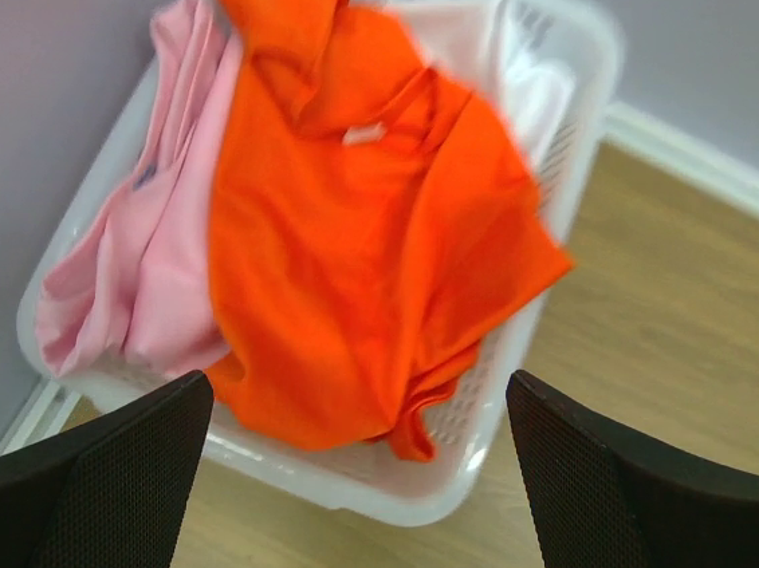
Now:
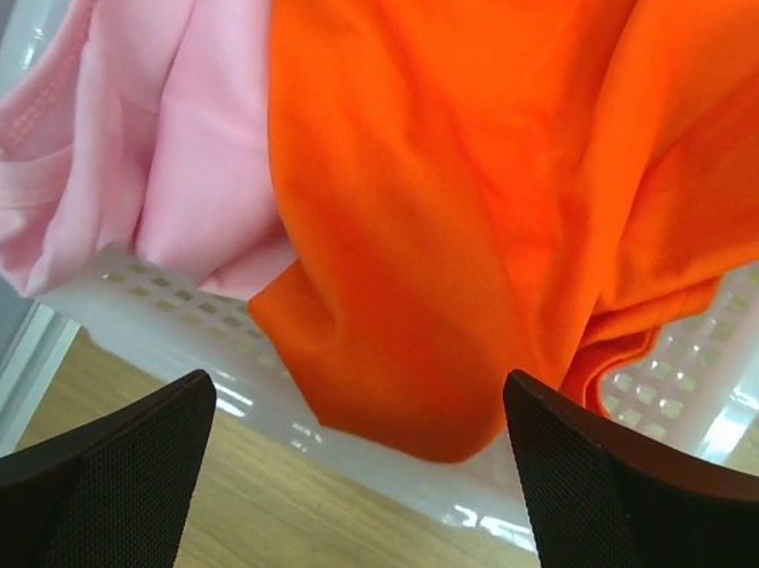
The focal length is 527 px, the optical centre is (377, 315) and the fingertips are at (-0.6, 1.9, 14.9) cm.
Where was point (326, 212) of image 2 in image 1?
[244, 319]
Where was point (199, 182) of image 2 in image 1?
[165, 309]
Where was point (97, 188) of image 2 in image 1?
[108, 311]
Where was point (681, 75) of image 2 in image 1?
[446, 236]
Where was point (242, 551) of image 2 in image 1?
out of view
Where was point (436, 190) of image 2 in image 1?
[308, 306]
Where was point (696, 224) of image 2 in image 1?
[462, 314]
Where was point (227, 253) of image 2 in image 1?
[184, 348]
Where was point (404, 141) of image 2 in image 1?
[289, 281]
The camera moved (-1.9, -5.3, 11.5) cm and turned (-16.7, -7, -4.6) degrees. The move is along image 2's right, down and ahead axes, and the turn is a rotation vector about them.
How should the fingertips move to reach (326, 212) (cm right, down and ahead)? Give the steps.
In image 1: (244, 319)
Lens distortion: small
Without the rotation = (244, 319) rotated by (16.7, 7, 4.6) degrees = (313, 154)
Disparity in y = 154 - 212 = -58 px
Pixels from centre = 154 - 315 = -161 px
Depth = (focal length * move down - pixels from centre * move ahead) / disparity = (527 * (-5.3) - (-161) * 11.5) / (-58) = (-2793.1 - (-1851.5)) / (-58) = -941.6 / (-58) = 16.2 cm
Right of the camera = (x - centre x) * depth / focal length = (326 - 377) * 16.2 / 527 = -1.6 cm
Down from the camera = (y - centre y) * depth / focal length = (212 - 315) * 16.2 / 527 = -3.2 cm
Offset = (right, down, depth) - fingertips = (-1.6, -3.2, 16.2) - (-0.6, 1.9, 14.9) = (-1.0, -5.1, 1.3) cm
Between the fingers? no
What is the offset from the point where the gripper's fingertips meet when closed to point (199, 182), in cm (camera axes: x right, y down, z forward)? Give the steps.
In image 1: (165, 309)
Lens distortion: small
Without the rotation = (165, 309) rotated by (16.7, 7, 4.6) degrees = (236, 139)
Disparity in y = 139 - 182 = -43 px
Pixels from centre = 139 - 315 = -176 px
Depth = (focal length * move down - pixels from centre * move ahead) / disparity = (527 * (-5.3) - (-176) * 11.5) / (-43) = (-2793.1 - (-2024)) / (-43) = -769.1 / (-43) = 17.9 cm
Right of the camera = (x - centre x) * depth / focal length = (199 - 377) * 17.9 / 527 = -6.0 cm
Down from the camera = (y - centre y) * depth / focal length = (182 - 315) * 17.9 / 527 = -4.5 cm
Offset = (right, down, depth) - fingertips = (-6.0, -4.5, 17.9) - (-0.6, 1.9, 14.9) = (-5.4, -6.4, 3.0) cm
Between the fingers? no
